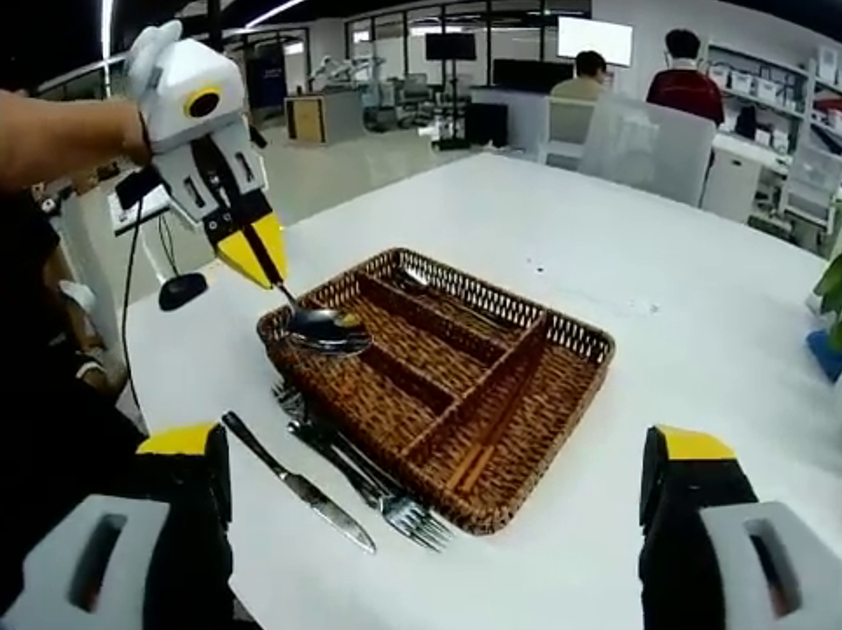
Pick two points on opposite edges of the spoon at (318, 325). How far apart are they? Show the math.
Real size ≈ 2.7 cm
Endpoints: (309, 350), (325, 309)
Size in the image = √((325 - 309)² + (350 - 309)²) = 44 px
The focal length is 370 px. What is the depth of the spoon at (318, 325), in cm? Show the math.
Distance = focal length × real size / size in the image = 370 × 2.7 / 44 = 22.7 cm
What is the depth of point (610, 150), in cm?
109.2
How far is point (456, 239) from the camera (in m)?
0.708
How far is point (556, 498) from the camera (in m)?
0.280
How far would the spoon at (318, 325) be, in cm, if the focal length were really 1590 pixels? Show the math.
Distance = focal length × real size / size in the image = 1590 × 2.7 / 44 = 97.6 cm
